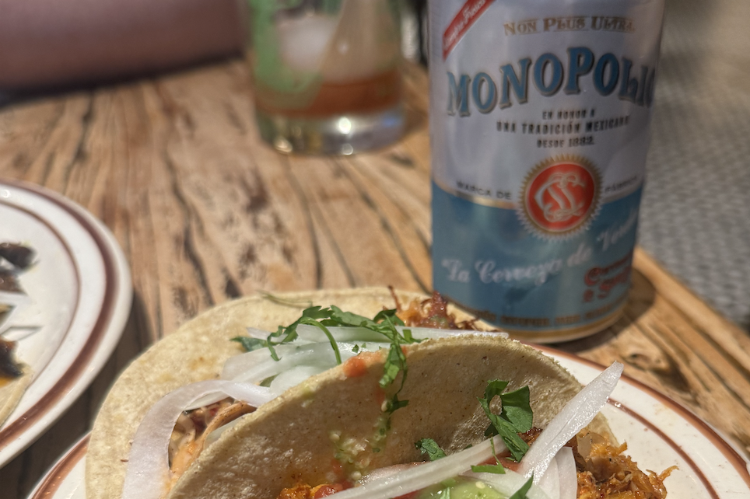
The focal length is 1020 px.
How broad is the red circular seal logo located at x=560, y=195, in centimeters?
2.4
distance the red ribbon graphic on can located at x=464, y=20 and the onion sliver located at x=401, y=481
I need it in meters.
0.121
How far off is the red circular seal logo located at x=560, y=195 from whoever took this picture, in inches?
11.3
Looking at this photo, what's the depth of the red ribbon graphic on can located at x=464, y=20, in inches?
10.7
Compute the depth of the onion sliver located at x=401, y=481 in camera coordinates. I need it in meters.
0.245
